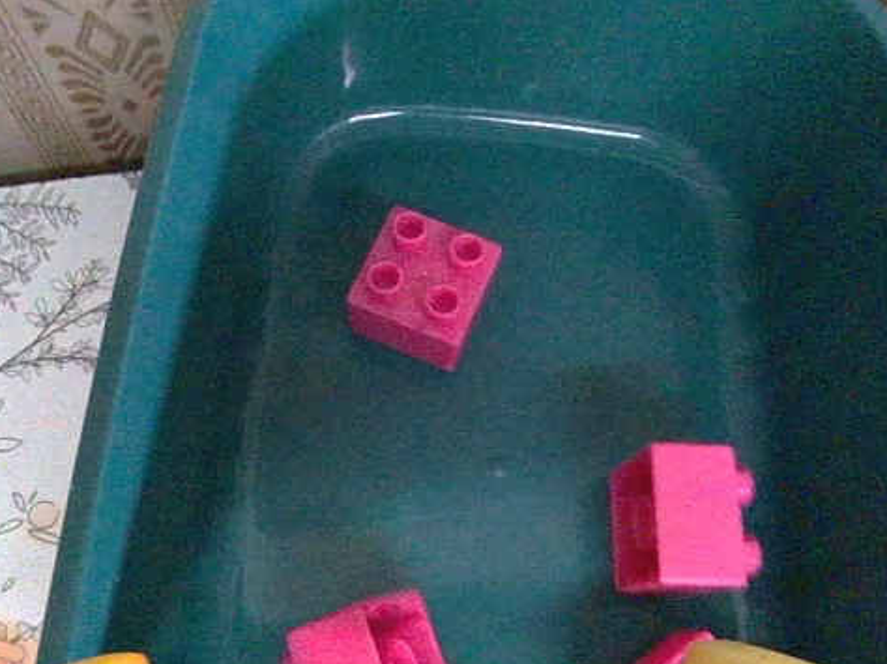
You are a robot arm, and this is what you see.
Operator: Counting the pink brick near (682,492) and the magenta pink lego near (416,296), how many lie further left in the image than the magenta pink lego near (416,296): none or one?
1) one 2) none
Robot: 2)
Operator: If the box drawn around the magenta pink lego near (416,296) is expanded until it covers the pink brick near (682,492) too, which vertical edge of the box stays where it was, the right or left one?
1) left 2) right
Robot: 1)
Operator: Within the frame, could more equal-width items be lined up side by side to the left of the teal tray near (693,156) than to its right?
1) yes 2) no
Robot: 1)
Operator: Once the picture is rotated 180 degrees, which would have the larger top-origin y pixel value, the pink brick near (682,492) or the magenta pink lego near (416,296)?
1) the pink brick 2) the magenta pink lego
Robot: 2)
